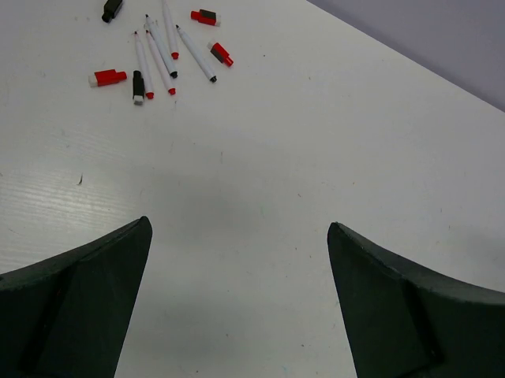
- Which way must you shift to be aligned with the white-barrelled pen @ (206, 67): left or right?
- Left.
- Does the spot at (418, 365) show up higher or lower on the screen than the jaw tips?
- Lower.
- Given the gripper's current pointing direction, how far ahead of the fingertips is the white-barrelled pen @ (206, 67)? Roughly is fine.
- Approx. 31 cm.
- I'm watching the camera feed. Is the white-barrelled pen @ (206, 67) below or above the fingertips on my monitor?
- Above.
